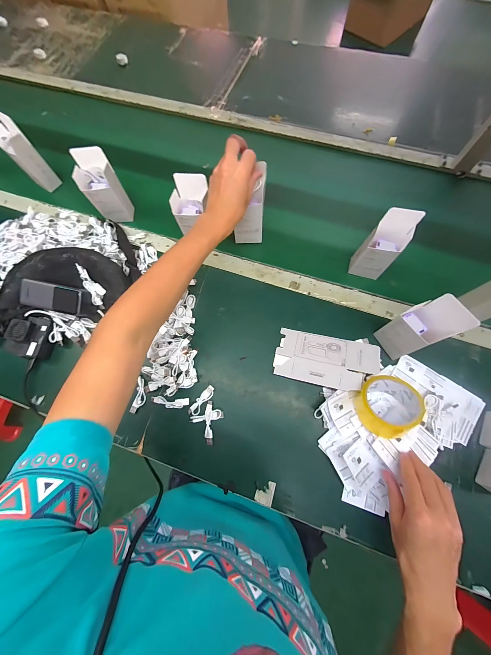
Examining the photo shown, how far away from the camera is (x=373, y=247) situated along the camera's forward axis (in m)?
0.457

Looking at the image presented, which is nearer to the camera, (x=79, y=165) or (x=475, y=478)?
(x=475, y=478)

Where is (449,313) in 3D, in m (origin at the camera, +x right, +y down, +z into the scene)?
(0.299, -0.020, 0.362)

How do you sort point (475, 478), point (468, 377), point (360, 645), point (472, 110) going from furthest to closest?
point (360, 645)
point (472, 110)
point (468, 377)
point (475, 478)

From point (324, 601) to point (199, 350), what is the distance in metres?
1.110

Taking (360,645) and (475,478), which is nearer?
(475,478)

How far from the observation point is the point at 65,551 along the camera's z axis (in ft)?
0.625

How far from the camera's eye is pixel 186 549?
0.266 metres

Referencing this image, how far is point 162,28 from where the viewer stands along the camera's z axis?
821 mm

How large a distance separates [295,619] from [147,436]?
1.064ft

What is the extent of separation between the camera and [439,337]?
1.248 feet

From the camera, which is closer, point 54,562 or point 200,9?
point 54,562

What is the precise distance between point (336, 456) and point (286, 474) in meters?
0.092

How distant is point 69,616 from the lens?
0.170 metres

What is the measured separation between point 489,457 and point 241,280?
54.4 centimetres

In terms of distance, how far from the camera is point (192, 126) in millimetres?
694

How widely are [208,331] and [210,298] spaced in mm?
73

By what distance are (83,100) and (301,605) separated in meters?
1.168

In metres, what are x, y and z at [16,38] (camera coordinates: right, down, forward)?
(-0.747, -0.942, 0.806)

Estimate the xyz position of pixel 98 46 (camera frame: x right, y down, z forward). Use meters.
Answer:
(-0.469, -0.897, 0.788)

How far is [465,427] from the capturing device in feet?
1.442

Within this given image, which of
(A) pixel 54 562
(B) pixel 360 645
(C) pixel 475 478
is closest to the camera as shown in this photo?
(A) pixel 54 562

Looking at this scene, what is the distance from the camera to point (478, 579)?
38.0 cm
